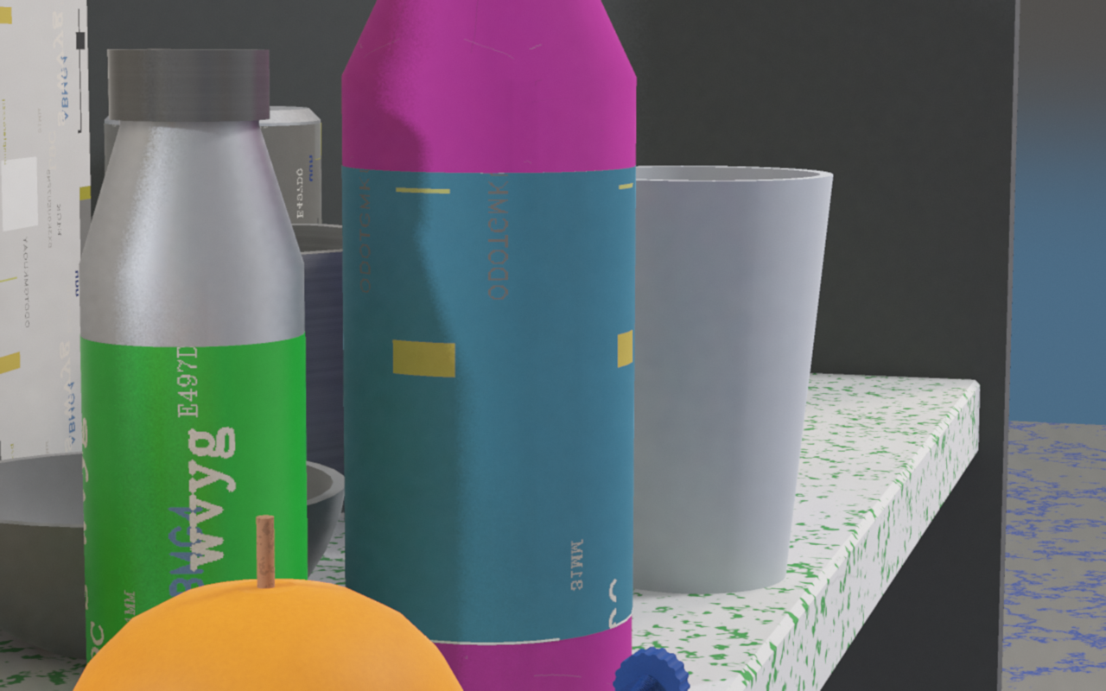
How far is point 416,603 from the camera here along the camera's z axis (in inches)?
19.29

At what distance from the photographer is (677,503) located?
594mm

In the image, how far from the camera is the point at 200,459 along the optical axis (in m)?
0.45

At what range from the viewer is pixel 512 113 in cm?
47.5

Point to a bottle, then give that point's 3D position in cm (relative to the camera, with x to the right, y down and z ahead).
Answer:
(188,340), at (-6.6, -0.1, 44.6)

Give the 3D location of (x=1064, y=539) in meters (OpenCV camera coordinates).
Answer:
(0.789, 0.299, 3.782)

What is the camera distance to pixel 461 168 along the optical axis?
0.48 m

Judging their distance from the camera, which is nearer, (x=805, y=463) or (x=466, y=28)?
(x=466, y=28)

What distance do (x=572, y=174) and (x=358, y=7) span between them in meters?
0.56

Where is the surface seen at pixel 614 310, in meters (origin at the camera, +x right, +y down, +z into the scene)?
(0.012, -0.007, 0.494)

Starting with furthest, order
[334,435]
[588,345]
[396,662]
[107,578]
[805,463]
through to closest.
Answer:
[805,463] > [334,435] > [588,345] > [107,578] > [396,662]

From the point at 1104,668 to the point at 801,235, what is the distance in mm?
2531

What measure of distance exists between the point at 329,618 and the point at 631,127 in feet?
0.60

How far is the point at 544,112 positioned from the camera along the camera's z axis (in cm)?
47.7

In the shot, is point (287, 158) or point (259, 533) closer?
point (259, 533)

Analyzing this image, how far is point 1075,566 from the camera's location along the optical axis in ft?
11.78

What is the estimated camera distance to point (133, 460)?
0.45 metres

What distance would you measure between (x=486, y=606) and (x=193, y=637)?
15.5cm
